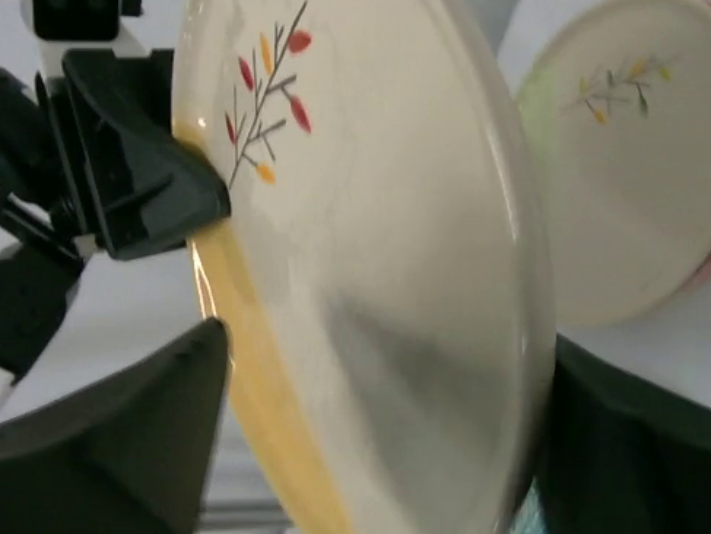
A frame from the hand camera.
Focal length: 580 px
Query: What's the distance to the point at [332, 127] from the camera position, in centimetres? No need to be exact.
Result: 14 cm
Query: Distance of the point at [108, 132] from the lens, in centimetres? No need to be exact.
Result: 26 cm
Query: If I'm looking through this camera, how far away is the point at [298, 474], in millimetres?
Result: 188 mm
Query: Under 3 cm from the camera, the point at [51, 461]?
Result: no
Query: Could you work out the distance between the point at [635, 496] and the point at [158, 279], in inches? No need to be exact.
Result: 26 in
